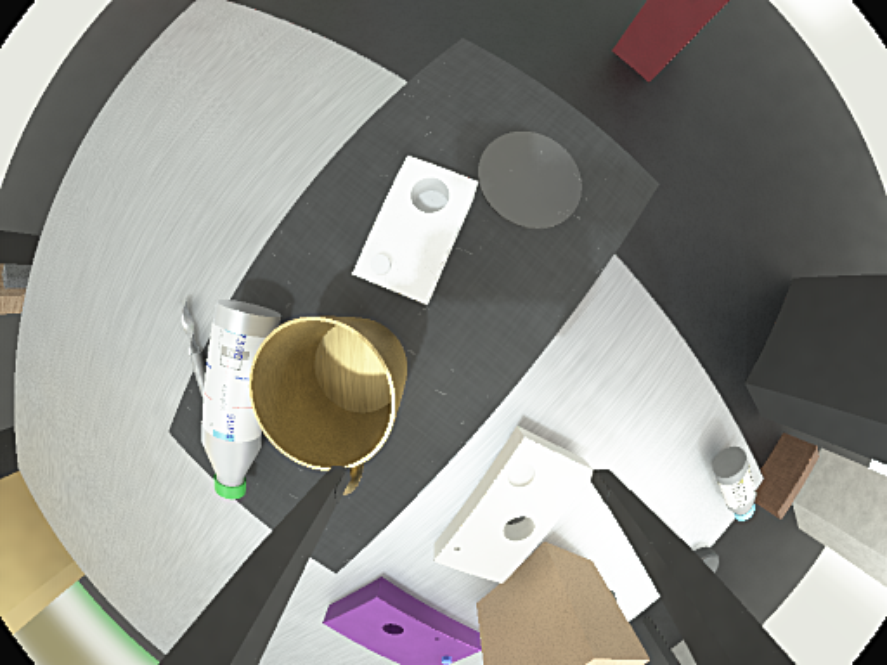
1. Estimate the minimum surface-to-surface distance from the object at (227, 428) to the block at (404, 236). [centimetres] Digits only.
6.8
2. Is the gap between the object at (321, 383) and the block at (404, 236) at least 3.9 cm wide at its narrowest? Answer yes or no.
no
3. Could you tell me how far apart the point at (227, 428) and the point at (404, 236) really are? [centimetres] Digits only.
18.7
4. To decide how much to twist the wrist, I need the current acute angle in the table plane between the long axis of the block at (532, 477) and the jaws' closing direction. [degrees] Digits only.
62
